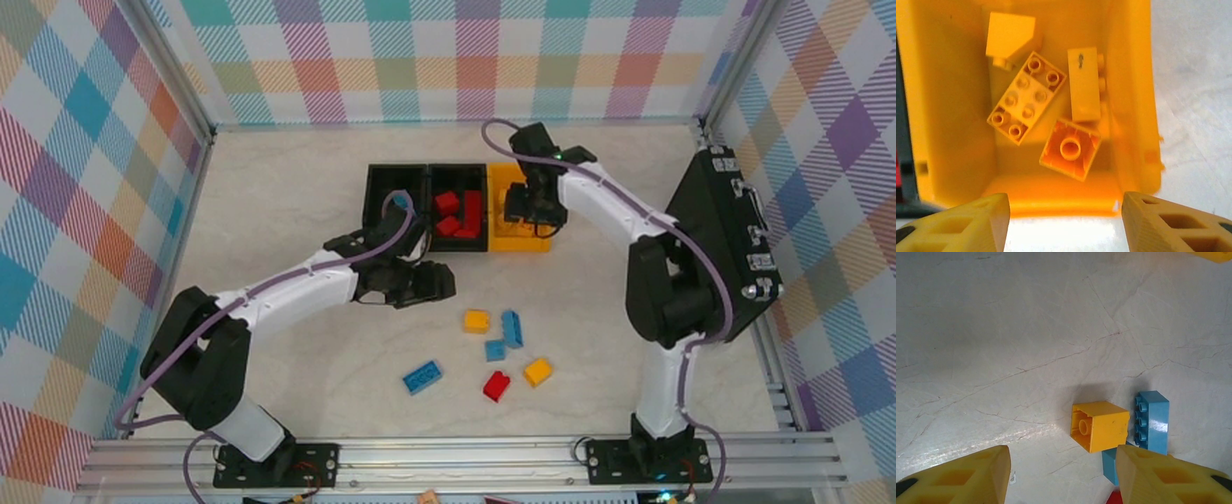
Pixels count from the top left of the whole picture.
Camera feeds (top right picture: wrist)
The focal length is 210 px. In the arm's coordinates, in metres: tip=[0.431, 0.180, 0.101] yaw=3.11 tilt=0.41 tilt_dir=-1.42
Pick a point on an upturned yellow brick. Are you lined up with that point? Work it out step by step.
Upturned yellow brick: at (1069, 149)
Spot straight below the gripper: (1069, 177)
Error right in the picture ≈ 0.000 m
Error up in the picture ≈ 0.018 m
Picture right, in the arm's axes = (cos(yaw), sin(yaw)) = (cos(3.11), sin(3.11)) = (-1.000, 0.032)
Picture up, in the arm's axes = (-sin(yaw), cos(yaw)) = (-0.032, -1.000)
Move = error right × picture right + error up × picture up = 0.000 × (-1.000, 0.032) + 0.018 × (-0.032, -1.000) = (-0.001, -0.018) m
Target = tip + move = (0.431, 0.180) + (-0.001, -0.018) = (0.430, 0.162) m
Distance to move = √((-0.001)² + (-0.018)²) = 0.018 m
Lined up (within 0.02 m)? 0.018 < 0.02, so yes
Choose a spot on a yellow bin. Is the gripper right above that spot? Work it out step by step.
Yellow bin: at (1130, 79)
Spot straight below the gripper: (1069, 177)
Error right in the picture ≈ 0.031 m
Error up in the picture ≈ 0.058 m
Picture right, in the arm's axes = (cos(yaw), sin(yaw)) = (cos(3.11), sin(3.11)) = (-1.000, 0.032)
Picture up, in the arm's axes = (-sin(yaw), cos(yaw)) = (-0.032, -1.000)
Move = error right × picture right + error up × picture up = 0.031 × (-1.000, 0.032) + 0.058 × (-0.032, -1.000) = (-0.033, -0.057) m
Target = tip + move = (0.431, 0.180) + (-0.033, -0.057) = (0.398, 0.123) m
Distance to move = √((-0.033)² + (-0.057)²) = 0.066 m
Lined up (within 0.02 m)? 0.066 ≥ 0.02, so no
